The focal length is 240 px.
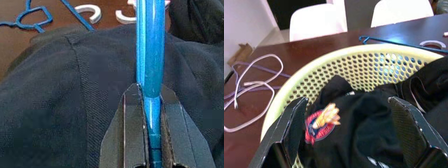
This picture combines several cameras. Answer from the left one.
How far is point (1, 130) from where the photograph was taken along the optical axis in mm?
109

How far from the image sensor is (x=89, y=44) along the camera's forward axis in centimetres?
15.8

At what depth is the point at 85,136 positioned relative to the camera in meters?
0.108

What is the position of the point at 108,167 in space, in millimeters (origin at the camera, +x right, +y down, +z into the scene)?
(-1, 22, 66)

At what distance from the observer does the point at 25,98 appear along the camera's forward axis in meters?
0.128

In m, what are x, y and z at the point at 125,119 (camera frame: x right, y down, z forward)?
(0.004, 0.011, 0.077)

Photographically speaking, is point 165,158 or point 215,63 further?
point 215,63

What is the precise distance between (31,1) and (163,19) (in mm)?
530

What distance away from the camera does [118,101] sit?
0.369 feet

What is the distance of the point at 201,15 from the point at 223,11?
0.027 metres

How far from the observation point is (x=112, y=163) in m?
0.066

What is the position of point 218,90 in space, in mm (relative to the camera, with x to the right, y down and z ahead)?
(73, 4, 159)

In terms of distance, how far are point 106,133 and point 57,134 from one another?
0.041m

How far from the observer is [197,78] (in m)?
0.165

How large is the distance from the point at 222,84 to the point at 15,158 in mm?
132

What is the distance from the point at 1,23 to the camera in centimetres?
47.5

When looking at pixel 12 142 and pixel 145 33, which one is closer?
pixel 145 33

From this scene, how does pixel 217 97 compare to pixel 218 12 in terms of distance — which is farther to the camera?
pixel 218 12

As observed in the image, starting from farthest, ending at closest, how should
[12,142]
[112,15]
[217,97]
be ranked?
1. [112,15]
2. [217,97]
3. [12,142]

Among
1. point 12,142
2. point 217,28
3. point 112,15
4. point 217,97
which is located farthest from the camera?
point 112,15

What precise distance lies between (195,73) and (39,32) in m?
0.334

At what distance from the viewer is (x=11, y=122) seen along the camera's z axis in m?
0.110
